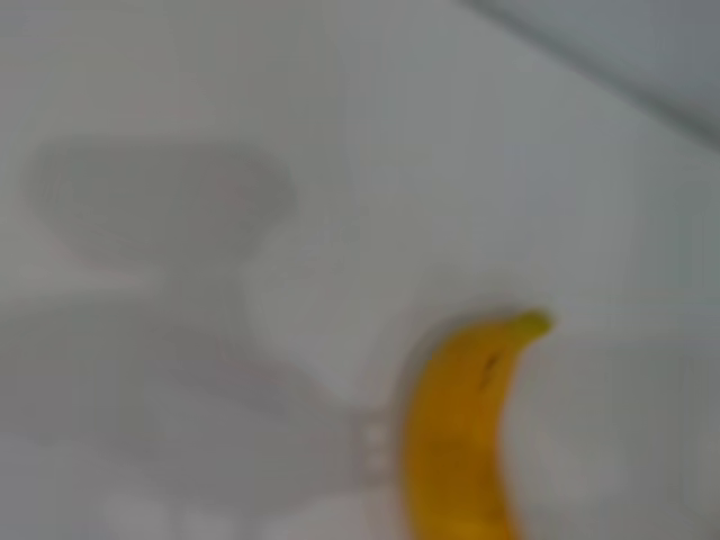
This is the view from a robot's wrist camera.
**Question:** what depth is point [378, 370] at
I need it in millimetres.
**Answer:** 277 mm.

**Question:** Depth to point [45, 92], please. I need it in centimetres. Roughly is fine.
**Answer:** 23 cm.

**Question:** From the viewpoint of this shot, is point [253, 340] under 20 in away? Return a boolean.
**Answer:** True

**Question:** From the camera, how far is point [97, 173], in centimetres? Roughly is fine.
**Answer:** 23 cm.

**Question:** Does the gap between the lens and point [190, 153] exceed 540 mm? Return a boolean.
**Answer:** False

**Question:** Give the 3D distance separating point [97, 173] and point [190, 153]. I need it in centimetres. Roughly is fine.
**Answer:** 3 cm.

